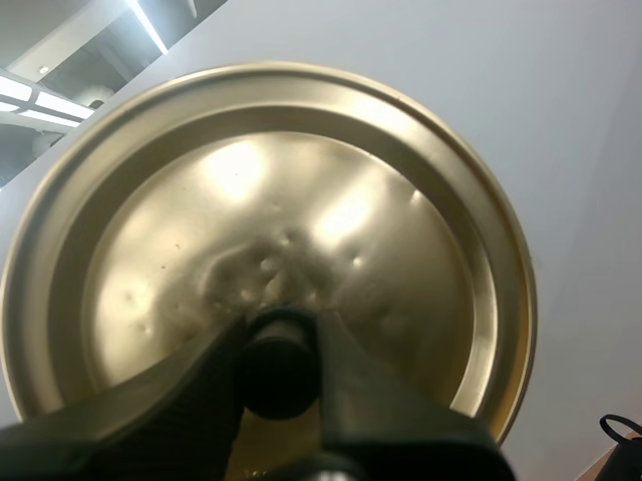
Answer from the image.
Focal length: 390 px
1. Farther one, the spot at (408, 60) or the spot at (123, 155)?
spot at (408, 60)
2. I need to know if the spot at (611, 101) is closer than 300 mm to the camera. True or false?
false
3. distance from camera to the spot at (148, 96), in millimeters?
150
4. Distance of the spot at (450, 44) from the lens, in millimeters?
419
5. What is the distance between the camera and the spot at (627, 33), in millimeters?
458
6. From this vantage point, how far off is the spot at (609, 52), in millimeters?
458
